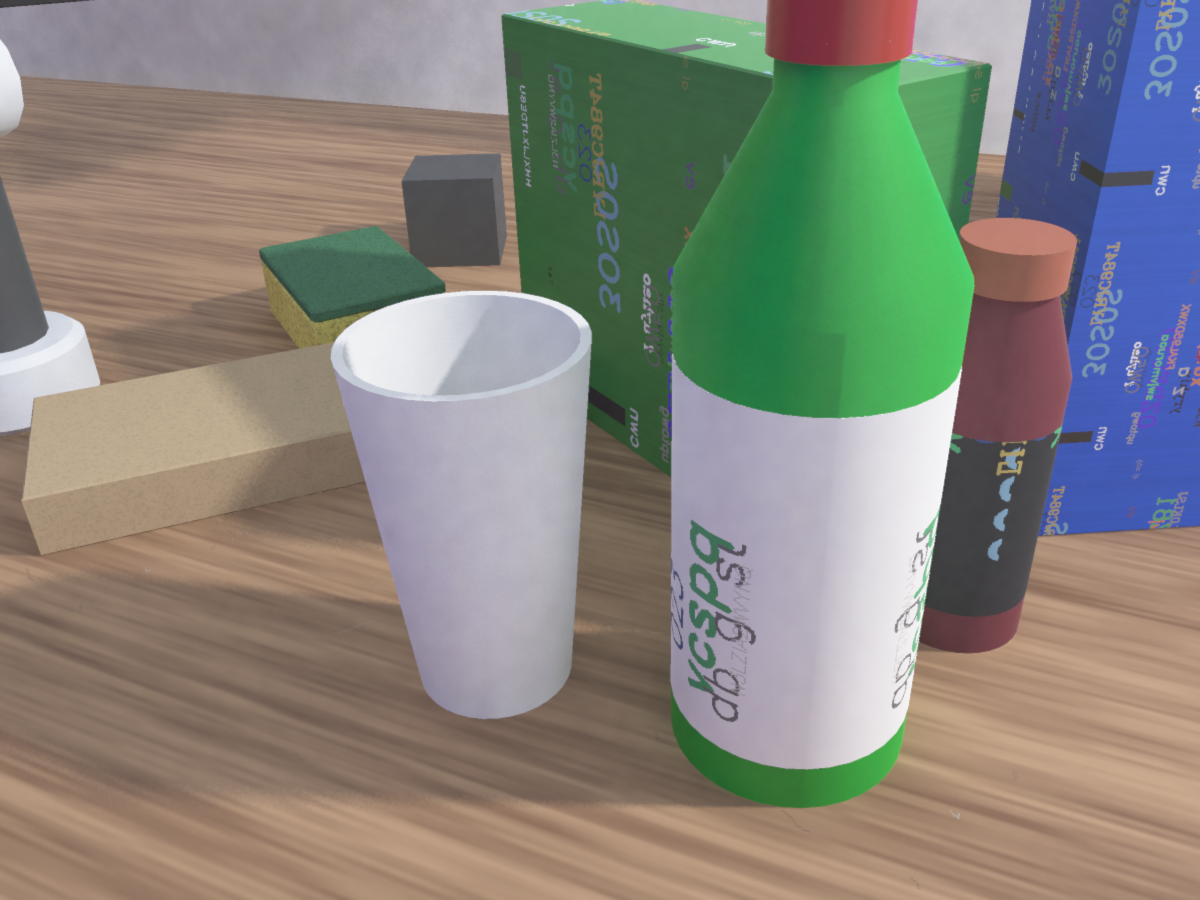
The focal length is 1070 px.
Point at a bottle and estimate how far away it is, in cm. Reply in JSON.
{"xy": [812, 419], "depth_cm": 22.8}
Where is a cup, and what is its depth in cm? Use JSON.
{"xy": [476, 484], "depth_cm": 26.9}
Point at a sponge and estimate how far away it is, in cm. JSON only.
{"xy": [340, 281], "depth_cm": 53.1}
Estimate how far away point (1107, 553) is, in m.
0.382
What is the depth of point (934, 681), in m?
0.329
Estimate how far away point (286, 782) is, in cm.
30.2
